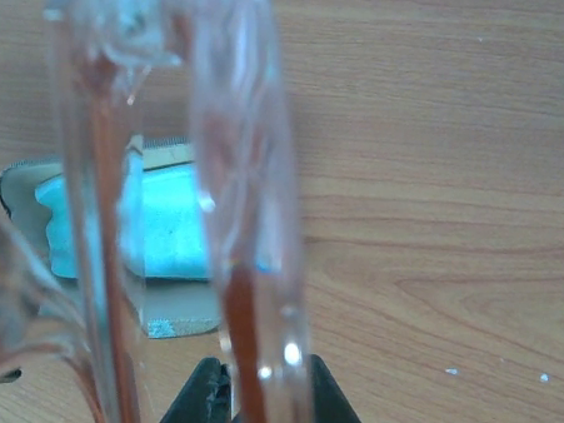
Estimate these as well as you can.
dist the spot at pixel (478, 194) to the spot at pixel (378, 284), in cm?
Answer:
Roughly 6.3 centimetres.
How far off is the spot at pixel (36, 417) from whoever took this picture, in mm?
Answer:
Roughly 270 millimetres.
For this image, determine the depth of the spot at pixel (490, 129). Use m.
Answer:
Roughly 0.242 metres.
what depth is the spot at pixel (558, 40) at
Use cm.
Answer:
Roughly 24.4 centimetres.
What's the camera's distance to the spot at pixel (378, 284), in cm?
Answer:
Roughly 23.7 centimetres.
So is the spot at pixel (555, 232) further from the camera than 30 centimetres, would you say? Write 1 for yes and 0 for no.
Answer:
0
